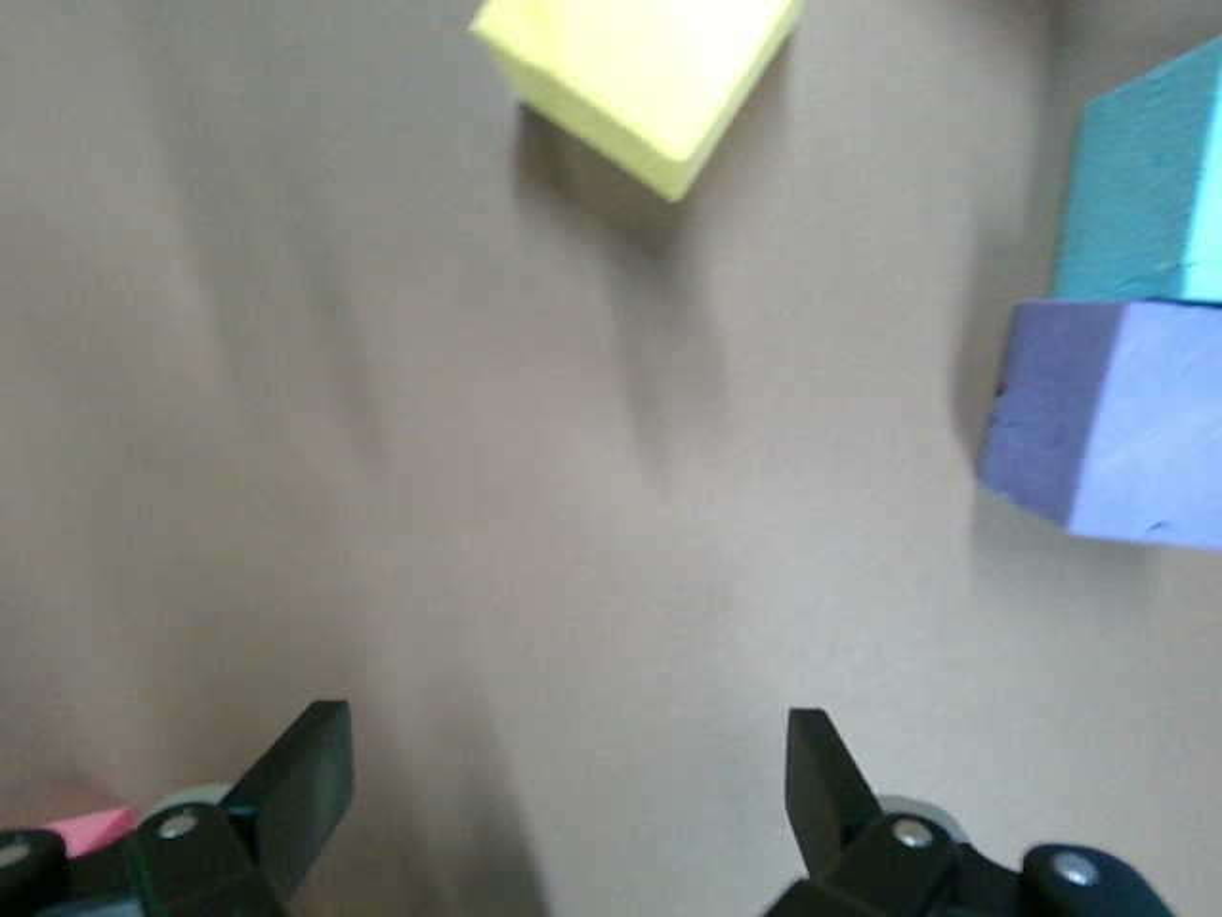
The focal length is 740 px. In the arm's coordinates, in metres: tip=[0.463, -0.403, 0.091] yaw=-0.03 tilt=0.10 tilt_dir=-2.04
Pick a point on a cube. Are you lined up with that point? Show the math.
Cube: pixel (646, 77)
Going straight down, the gripper lands at: (599, 594)
Gap right in the picture ≈ 0.019 m
Gap up in the picture ≈ 0.149 m
Picture right, in the arm's axes = (cos(yaw), sin(yaw)) = (cos(-0.03), sin(-0.03)) = (1.000, -0.030)
Picture up, in the arm's axes = (-sin(yaw), cos(yaw)) = (0.030, 1.000)
Move = gap right * picture right + gap up * picture up = 0.019 * (1.000, -0.030) + 0.149 * (0.030, 1.000) = (0.023, 0.148) m
Target = tip + move = (0.463, -0.403) + (0.023, 0.148) = (0.486, -0.255) m
Distance to move = sqrt(0.023^2 + 0.148^2) = 0.150 m
Lined up (within 0.02 m)? 0.150 >= 0.02, so no
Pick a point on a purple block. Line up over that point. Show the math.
Purple block: pixel (1104, 430)
Going straight down, the gripper lands at: (599, 594)
Gap right in the picture ≈ 0.133 m
Gap up in the picture ≈ 0.064 m
Picture right, in the arm's axes = (cos(yaw), sin(yaw)) = (cos(-0.03), sin(-0.03)) = (1.000, -0.030)
Picture up, in the arm's axes = (-sin(yaw), cos(yaw)) = (0.030, 1.000)
Move = gap right * picture right + gap up * picture up = 0.133 * (1.000, -0.030) + 0.064 * (0.030, 1.000) = (0.135, 0.060) m
Target = tip + move = (0.463, -0.403) + (0.135, 0.060) = (0.598, -0.343) m
Distance to move = sqrt(0.135^2 + 0.060^2) = 0.148 m
Already lined up (within 0.02 m)? 0.148 >= 0.02, so no
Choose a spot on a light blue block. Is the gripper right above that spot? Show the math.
Light blue block: pixel (1142, 211)
Going straight down, the gripper lands at: (599, 594)
Gap right in the picture ≈ 0.149 m
Gap up in the picture ≈ 0.120 m
Picture right, in the arm's axes = (cos(yaw), sin(yaw)) = (cos(-0.03), sin(-0.03)) = (1.000, -0.030)
Picture up, in the arm's axes = (-sin(yaw), cos(yaw)) = (0.030, 1.000)
Move = gap right * picture right + gap up * picture up = 0.149 * (1.000, -0.030) + 0.120 * (0.030, 1.000) = (0.153, 0.116) m
Target = tip + move = (0.463, -0.403) + (0.153, 0.116) = (0.616, -0.287) m
Distance to move = sqrt(0.153^2 + 0.116^2) = 0.192 m
Lined up (within 0.02 m)? 0.192 >= 0.02, so no
